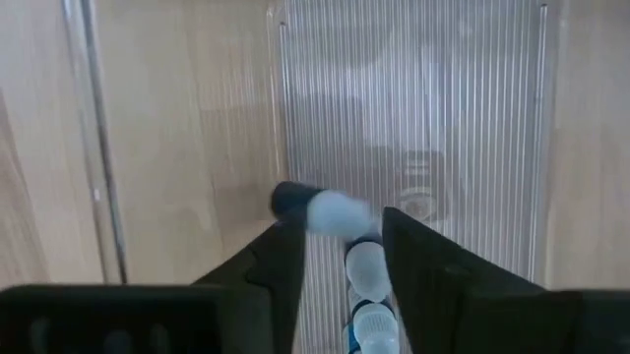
From the fingertips, the distance to the white-capped food coloring bottle at pixel column 325, row 210 comes to 0.9 inches.
